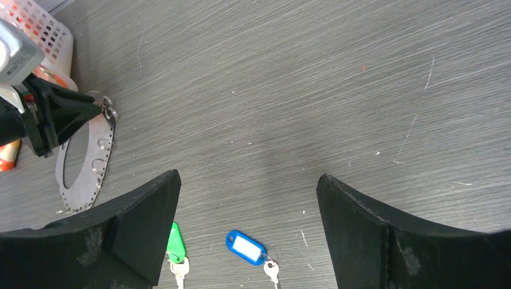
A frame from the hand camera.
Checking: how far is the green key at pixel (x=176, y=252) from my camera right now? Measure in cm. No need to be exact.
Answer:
30cm
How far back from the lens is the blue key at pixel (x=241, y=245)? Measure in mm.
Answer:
271mm
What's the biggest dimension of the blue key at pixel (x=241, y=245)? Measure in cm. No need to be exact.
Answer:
5cm
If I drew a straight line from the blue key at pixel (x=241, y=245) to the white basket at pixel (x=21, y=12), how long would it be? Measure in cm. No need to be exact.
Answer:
43cm
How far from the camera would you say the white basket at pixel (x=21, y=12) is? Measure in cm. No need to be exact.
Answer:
36cm
